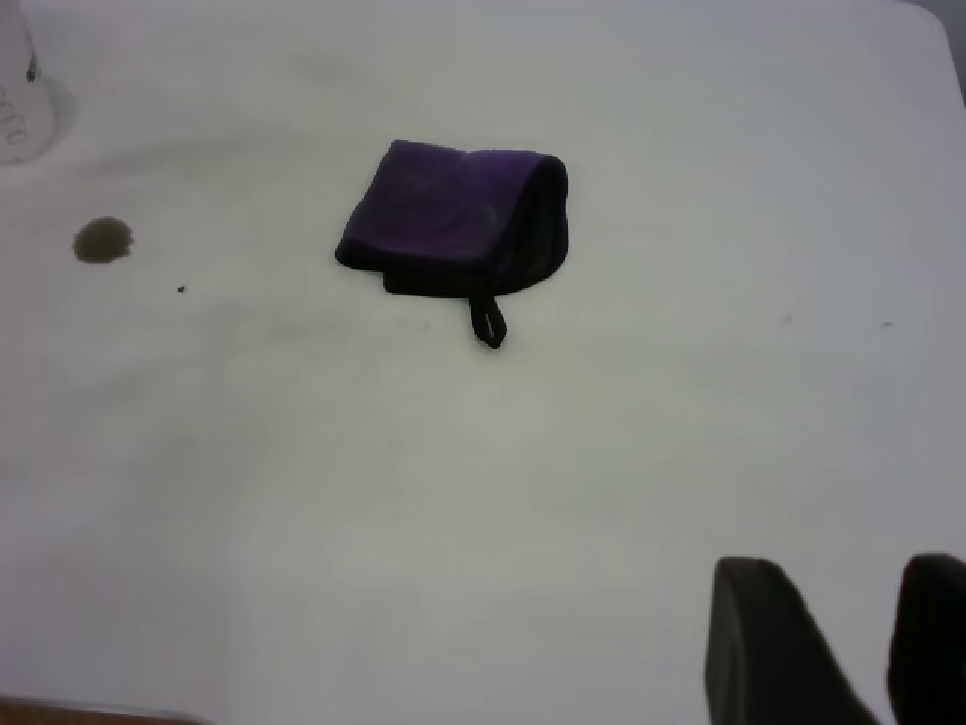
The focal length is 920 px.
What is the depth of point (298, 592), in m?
0.472
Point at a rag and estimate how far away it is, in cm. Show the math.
Location: (453, 219)
Edge pixels: (376, 171), (556, 270)
Apparent size = sqrt((556 - 376)^2 + (270 - 171)^2) = 205 px
Actual size: about 13.7 cm
Depth = focal length * actual size / apparent size = 920 * 13.7 / 205 = 61.5 cm
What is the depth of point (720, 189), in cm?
60.3
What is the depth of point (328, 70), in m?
0.660
